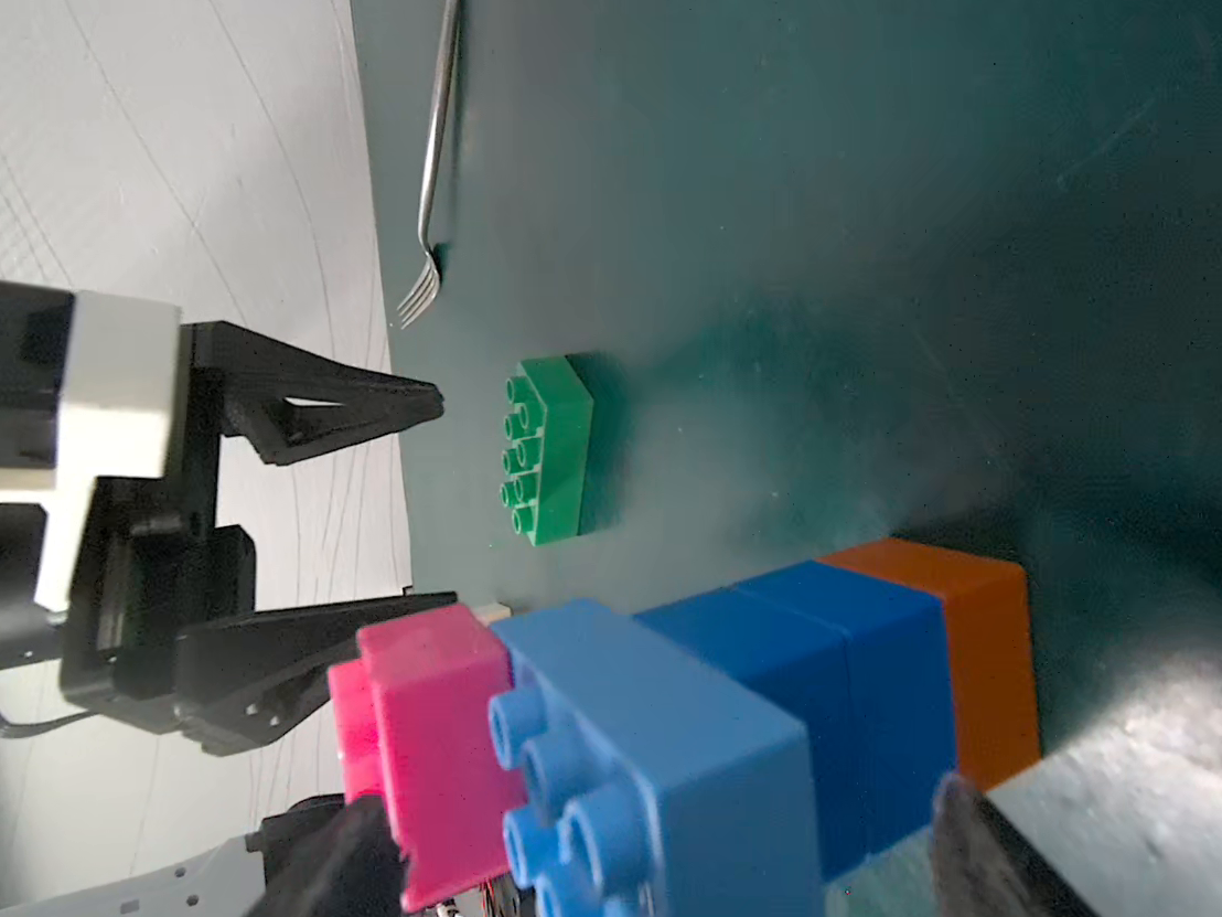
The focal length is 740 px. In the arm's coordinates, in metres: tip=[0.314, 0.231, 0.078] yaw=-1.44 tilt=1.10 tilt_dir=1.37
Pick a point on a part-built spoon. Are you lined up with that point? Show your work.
Part-built spoon: at (867, 684)
Where the gripper would land, going straight down: (805, 780)
Gap right in the picture ~ 0.003 m
Gap up in the picture ~ 0.013 m
Picture right, in the arm's axes = (cos(yaw), sin(yaw)) = (cos(-1.44), sin(-1.44)) = (0.130, -0.991)
Picture up, in the arm's axes = (-sin(yaw), cos(yaw)) = (0.991, 0.130)
Move = gap right * picture right + gap up * picture up = 0.003 * (0.130, -0.991) + 0.013 * (0.991, 0.130) = (0.013, -0.001) m
Target = tip + move = (0.314, 0.231) + (0.013, -0.001) = (0.327, 0.230) m
Distance to move = sqrt(0.013**2 + (-0.001)**2) = 0.013 m
Lined up (within 0.02 m)? 0.013 < 0.02, so yes
